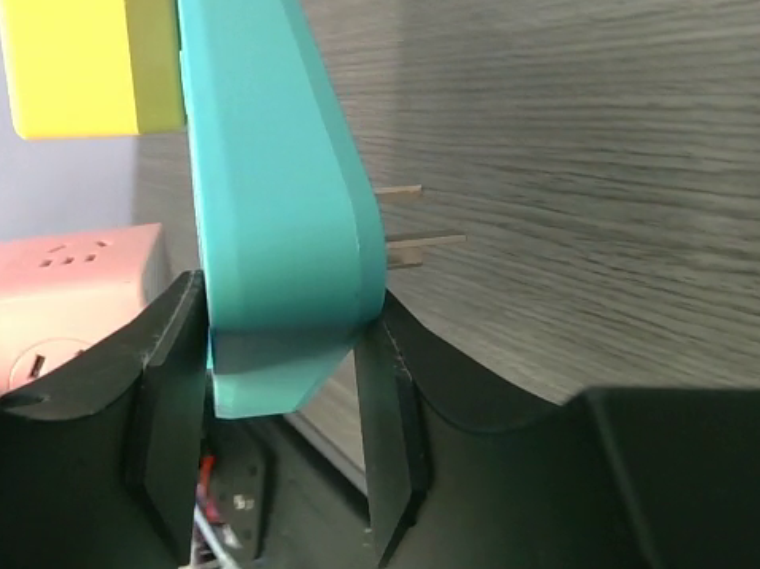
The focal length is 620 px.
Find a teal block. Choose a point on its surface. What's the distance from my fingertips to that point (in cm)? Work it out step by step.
Where the fingertips would meet: at (286, 297), depth ≈ 14.9 cm
Teal block: at (290, 229), depth ≈ 10.7 cm
Ahead = object depth - fingertip depth = 10.7 - 14.9 = -4.2 cm
Right of the fingertips ≈ 0.1 cm
Down from the fingertips ≈ -1.7 cm
Total distance = sqrt(ahead^2 + right^2 + down^2) = sqrt((-4.2)^2 + 0.1^2 + (-1.7)^2) = 4.5 cm
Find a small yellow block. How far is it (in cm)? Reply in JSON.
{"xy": [89, 43], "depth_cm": 15.8}
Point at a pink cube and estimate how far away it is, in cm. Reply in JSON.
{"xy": [32, 301], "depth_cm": 16.4}
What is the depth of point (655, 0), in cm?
15.6
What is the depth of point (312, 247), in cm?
10.8
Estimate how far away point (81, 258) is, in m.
0.184
